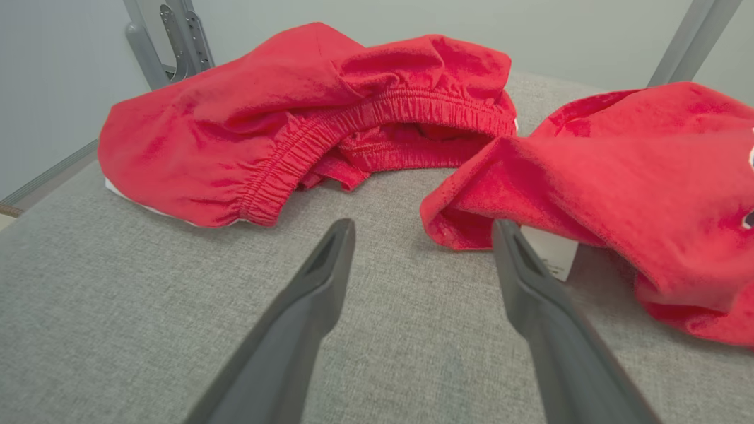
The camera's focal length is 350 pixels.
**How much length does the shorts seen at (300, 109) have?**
24.7 cm

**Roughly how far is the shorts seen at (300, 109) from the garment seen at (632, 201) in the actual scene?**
16.4 cm

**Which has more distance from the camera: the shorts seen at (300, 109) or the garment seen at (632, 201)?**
the shorts

